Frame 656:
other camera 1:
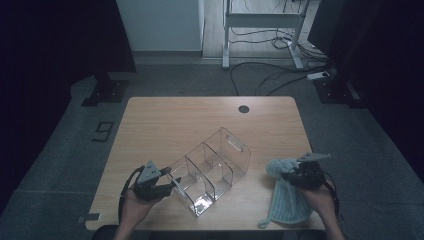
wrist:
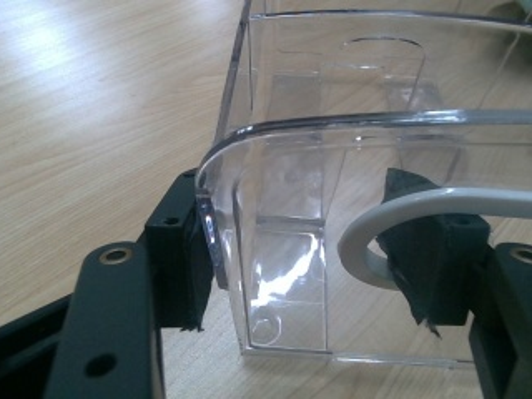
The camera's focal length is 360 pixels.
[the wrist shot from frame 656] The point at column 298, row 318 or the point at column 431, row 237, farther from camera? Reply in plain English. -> The point at column 298, row 318, it's more distant.
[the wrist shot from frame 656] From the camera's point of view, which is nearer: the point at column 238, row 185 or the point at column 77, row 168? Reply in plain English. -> The point at column 238, row 185 is closer.
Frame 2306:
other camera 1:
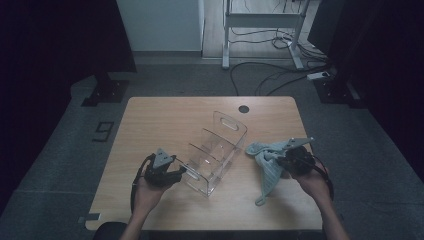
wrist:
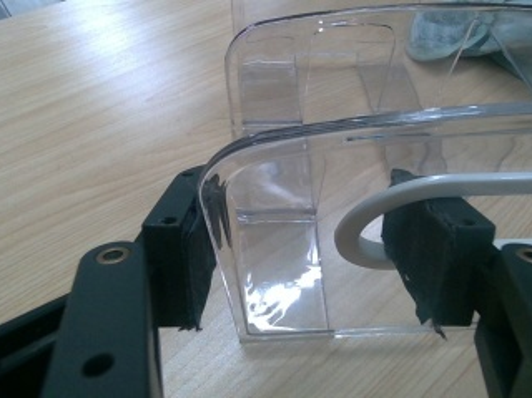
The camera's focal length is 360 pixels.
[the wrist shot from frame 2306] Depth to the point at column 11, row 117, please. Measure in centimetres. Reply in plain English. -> I'd estimate 29.1 centimetres.
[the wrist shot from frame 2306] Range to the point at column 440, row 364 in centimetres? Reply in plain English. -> 17.4 centimetres.
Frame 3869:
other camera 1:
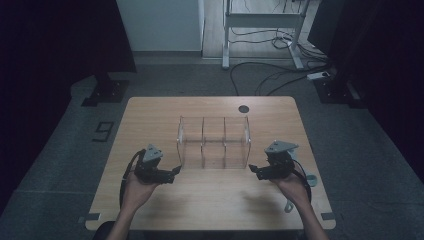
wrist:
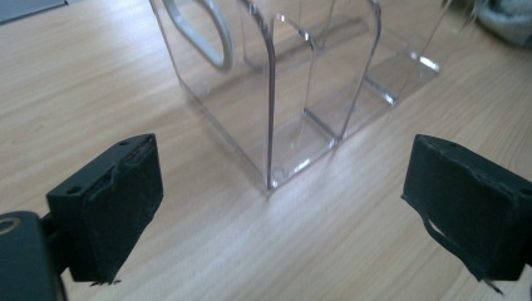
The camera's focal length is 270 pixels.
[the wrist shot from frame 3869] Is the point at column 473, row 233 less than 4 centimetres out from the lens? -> no
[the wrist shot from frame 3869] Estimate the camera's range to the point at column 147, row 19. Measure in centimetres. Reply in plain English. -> That's 34.8 centimetres.
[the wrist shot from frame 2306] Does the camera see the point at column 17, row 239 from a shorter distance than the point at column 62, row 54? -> yes
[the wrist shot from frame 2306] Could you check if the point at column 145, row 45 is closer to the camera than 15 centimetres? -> no
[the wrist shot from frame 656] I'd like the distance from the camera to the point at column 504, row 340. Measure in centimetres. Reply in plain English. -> Its depth is about 6.9 centimetres.
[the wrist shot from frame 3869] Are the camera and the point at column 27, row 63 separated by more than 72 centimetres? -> no
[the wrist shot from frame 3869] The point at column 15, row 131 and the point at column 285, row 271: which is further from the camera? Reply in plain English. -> Probably the point at column 15, row 131.
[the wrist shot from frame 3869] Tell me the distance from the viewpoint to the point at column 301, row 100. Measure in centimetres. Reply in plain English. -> 27.1 centimetres, roughly.
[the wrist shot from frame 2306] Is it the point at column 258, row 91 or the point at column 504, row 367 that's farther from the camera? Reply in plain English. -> The farther one is the point at column 258, row 91.
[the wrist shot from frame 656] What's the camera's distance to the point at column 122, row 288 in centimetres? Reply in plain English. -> The point at column 122, row 288 sits about 6.7 centimetres away.
